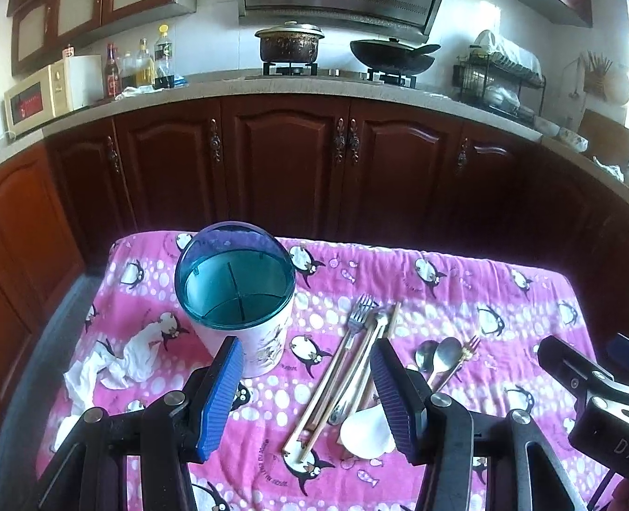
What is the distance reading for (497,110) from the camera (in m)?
1.034

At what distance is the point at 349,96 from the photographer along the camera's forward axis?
2.520 feet

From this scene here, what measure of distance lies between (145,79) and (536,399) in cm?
146.7

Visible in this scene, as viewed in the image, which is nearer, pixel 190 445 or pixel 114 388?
pixel 190 445

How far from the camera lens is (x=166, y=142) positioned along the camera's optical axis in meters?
0.813

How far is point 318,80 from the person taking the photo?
0.728 m

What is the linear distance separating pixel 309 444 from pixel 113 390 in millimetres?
239

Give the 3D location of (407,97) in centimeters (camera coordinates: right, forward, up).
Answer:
(28.7, 76.0, 49.0)

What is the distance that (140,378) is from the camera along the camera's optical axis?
0.271 metres

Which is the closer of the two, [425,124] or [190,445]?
[190,445]

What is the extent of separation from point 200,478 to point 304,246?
0.337 meters

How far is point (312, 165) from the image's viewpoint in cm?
91.1

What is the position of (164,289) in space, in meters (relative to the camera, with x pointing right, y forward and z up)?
(-0.222, 0.383, -0.047)

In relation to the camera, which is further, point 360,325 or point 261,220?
point 261,220

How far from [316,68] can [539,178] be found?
95.5cm

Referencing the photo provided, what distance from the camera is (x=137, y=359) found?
277mm

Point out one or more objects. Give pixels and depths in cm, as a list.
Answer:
- crumpled white tissue (123, 359): 27.2 cm

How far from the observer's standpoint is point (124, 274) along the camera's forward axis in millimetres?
390
